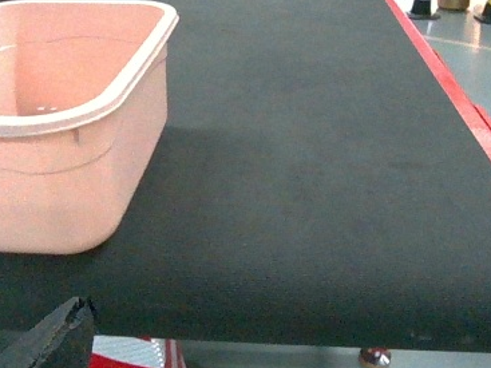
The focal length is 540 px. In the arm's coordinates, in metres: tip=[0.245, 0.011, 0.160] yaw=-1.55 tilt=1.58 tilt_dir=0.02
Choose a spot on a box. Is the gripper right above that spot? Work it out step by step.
Box: pixel (10, 166)
Where the gripper would land: below the picture
Offset right in the picture ≈ -0.199 m
Offset up in the picture ≈ 0.275 m
Picture right, in the arm's axes = (cos(yaw), sin(yaw)) = (cos(-1.55), sin(-1.55)) = (0.021, -1.000)
Picture up, in the arm's axes = (-sin(yaw), cos(yaw)) = (1.000, 0.021)
Move = offset right · picture right + offset up · picture up = -0.199 · (0.021, -1.000) + 0.275 · (1.000, 0.021) = (0.271, 0.205) m
Goal = tip + move = (0.245, 0.011) + (0.271, 0.205) = (0.516, 0.216) m
Length of the move = √(0.271² + 0.205²) = 0.340 m
Lined up (within 0.02 m)? 0.340 ≥ 0.02, so no
